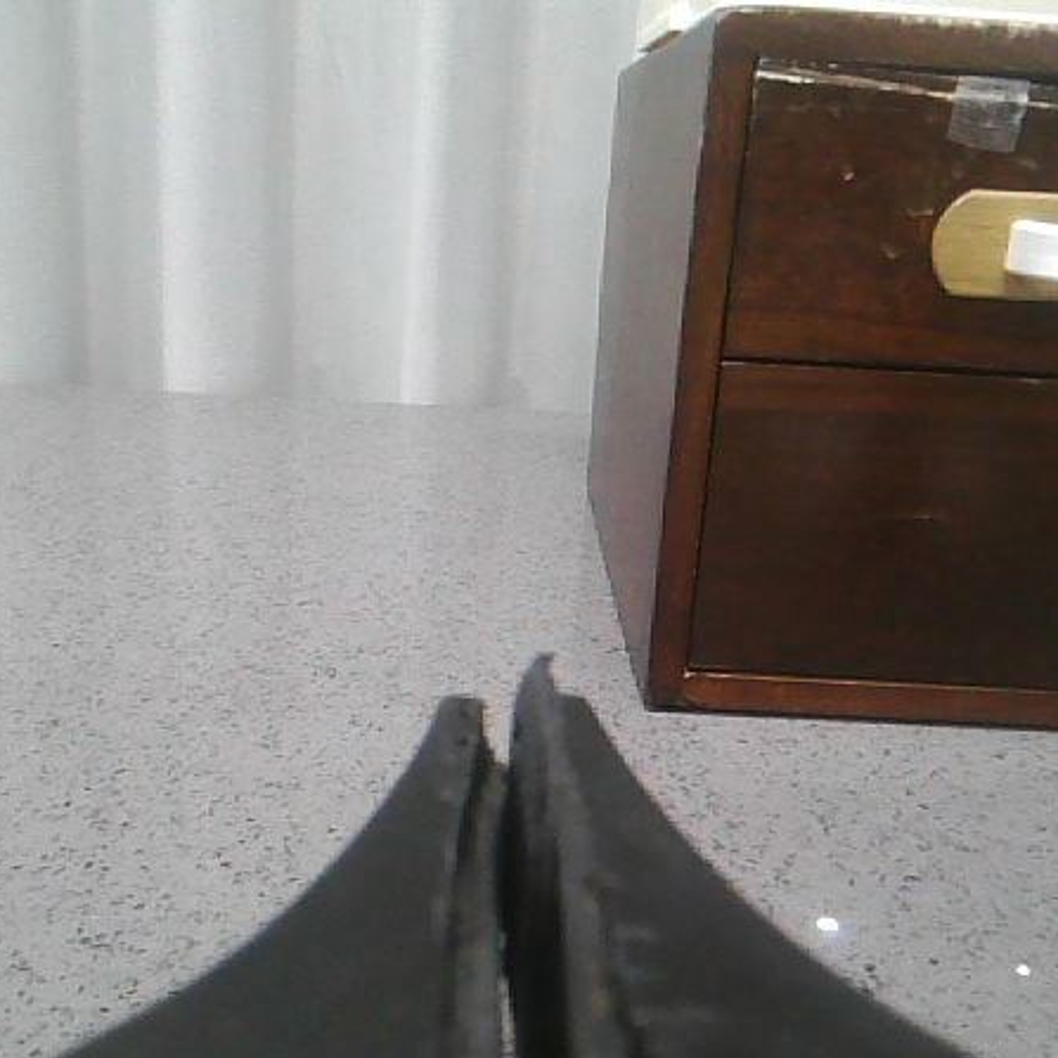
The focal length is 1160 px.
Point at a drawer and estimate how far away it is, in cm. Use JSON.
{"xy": [955, 531], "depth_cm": 35.7}
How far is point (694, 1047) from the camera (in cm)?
6.0
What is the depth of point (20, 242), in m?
0.746
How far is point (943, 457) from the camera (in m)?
0.350
